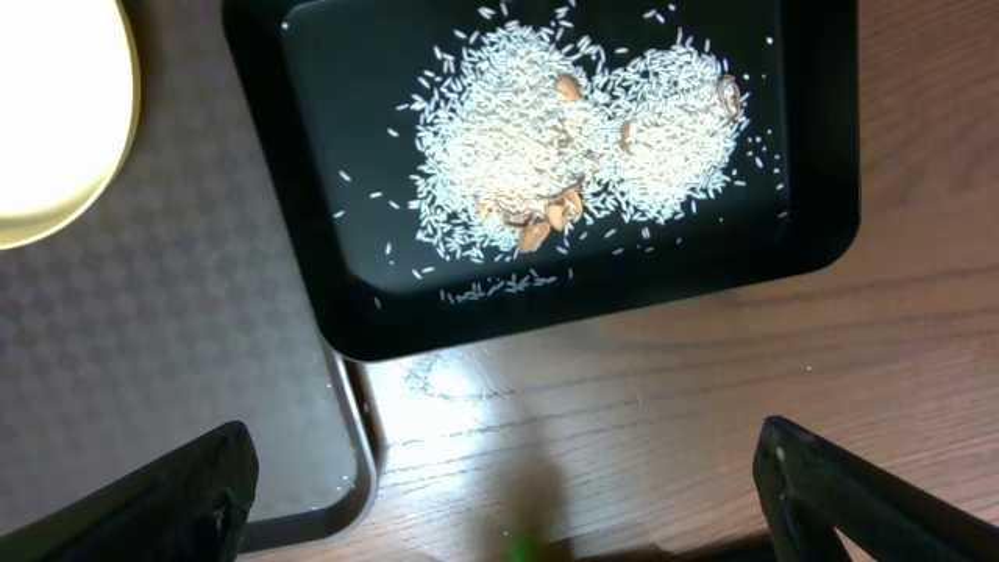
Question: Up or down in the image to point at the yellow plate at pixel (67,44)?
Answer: Direction: up.

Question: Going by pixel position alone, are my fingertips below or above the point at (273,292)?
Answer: In the image, the fingertips are below the point at (273,292).

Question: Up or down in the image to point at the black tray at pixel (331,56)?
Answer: Direction: up.

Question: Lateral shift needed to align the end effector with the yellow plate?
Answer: About 20.7 cm to the left, I think.

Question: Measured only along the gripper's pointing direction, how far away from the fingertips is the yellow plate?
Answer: Around 19.3 cm to go.

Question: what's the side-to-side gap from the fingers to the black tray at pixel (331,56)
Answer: That's 8.3 cm to the left.

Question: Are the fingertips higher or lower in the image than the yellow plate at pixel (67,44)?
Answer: In the image, the fingertips appear lower than the yellow plate at pixel (67,44).

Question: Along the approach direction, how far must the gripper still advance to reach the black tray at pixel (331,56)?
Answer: Roughly 20.3 cm ahead of the tips.

